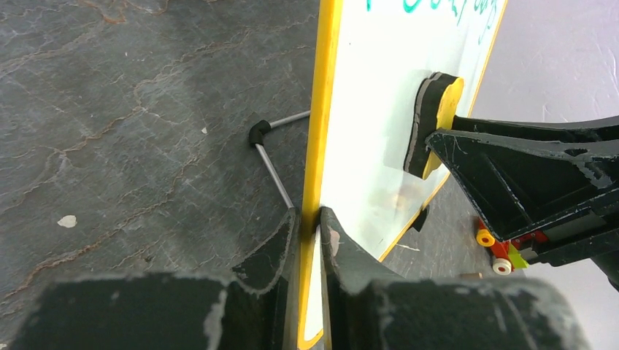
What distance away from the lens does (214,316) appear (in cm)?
3.2

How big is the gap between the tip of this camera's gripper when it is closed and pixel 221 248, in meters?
0.09

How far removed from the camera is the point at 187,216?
197 millimetres

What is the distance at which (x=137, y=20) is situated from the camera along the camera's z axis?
8.34 inches

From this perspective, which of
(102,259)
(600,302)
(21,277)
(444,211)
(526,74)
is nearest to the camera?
(21,277)

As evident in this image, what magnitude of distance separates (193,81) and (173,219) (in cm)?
10.3

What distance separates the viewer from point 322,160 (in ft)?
0.40

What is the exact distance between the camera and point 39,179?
15.2 centimetres

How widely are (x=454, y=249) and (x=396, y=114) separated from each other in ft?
1.13

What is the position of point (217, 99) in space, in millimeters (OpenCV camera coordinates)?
(-73, -58, 239)

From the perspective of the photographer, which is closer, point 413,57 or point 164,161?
point 413,57

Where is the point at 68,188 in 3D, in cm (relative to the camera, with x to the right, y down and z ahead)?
(-12.5, 0.6, 15.9)

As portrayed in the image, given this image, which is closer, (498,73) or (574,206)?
(574,206)

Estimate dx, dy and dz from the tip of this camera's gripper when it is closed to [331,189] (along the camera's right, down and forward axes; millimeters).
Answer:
(9, -13, -12)

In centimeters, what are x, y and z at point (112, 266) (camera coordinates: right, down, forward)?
(-10.5, 4.7, 16.2)

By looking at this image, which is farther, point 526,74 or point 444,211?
point 526,74

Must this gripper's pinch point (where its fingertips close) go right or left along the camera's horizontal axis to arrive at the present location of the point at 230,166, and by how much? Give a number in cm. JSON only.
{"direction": "left", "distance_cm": 5.9}

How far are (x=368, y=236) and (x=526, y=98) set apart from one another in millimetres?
554

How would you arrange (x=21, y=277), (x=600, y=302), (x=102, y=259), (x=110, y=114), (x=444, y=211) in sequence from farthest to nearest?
(x=600, y=302) → (x=444, y=211) → (x=110, y=114) → (x=102, y=259) → (x=21, y=277)

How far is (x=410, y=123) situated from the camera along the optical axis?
0.672ft

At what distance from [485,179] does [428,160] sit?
0.04 m

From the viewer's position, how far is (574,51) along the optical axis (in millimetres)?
530

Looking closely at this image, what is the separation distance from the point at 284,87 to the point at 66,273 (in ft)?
0.71

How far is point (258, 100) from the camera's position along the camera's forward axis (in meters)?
0.27

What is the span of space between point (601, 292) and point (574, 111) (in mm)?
364

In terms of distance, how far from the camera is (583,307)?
0.65m

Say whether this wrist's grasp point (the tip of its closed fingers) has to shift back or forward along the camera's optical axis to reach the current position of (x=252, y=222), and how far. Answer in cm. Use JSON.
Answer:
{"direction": "forward", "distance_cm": 8.0}
